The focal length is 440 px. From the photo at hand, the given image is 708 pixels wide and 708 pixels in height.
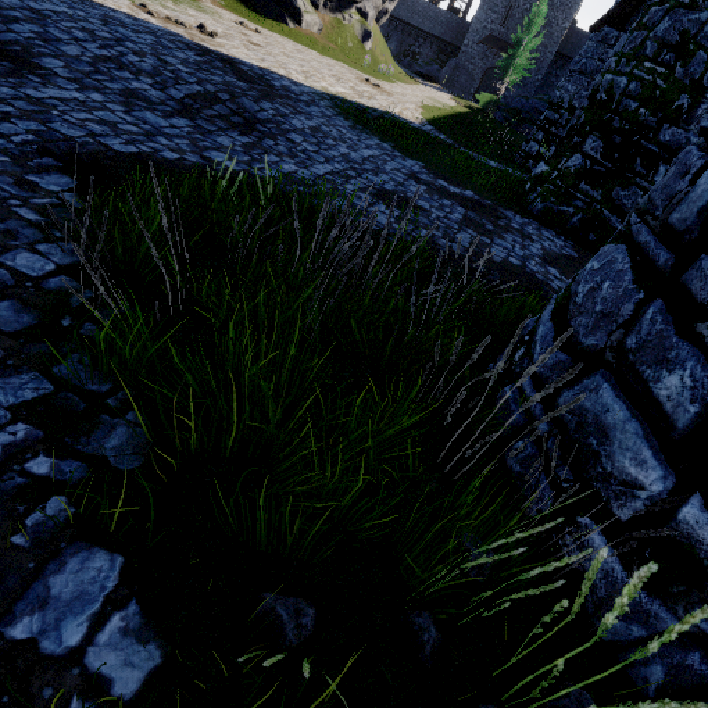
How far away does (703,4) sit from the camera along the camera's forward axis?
9.66 m

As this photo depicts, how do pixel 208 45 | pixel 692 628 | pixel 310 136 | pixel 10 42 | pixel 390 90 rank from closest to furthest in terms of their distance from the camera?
pixel 692 628 → pixel 10 42 → pixel 310 136 → pixel 208 45 → pixel 390 90

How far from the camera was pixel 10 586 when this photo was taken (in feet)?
5.51

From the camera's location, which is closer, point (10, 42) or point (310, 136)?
point (10, 42)

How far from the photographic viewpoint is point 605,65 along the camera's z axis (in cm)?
1168

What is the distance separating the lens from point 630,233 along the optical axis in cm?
331

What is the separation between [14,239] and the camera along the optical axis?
3.25 m

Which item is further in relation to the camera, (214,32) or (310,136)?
(214,32)

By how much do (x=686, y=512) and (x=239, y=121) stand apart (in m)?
8.68

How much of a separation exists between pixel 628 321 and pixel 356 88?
16.6 metres

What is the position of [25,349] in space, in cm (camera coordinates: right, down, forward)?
(-192, -2, 261)

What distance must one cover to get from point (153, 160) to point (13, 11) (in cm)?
489

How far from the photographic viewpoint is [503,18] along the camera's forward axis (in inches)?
2054

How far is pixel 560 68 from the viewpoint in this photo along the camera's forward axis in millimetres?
55020

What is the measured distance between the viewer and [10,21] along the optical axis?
7.11 m

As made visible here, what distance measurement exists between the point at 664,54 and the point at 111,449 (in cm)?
1315

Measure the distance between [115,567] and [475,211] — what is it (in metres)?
9.70

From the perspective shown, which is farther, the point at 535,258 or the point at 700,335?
the point at 535,258

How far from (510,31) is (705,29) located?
52880 mm

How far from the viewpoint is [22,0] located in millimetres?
7910

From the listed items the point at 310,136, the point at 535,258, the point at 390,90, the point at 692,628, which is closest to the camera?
the point at 692,628

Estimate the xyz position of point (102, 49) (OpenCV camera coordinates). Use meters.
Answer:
(-4.24, -5.09, 7.86)

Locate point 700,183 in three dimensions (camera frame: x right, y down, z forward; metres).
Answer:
(2.06, -0.99, 2.73)
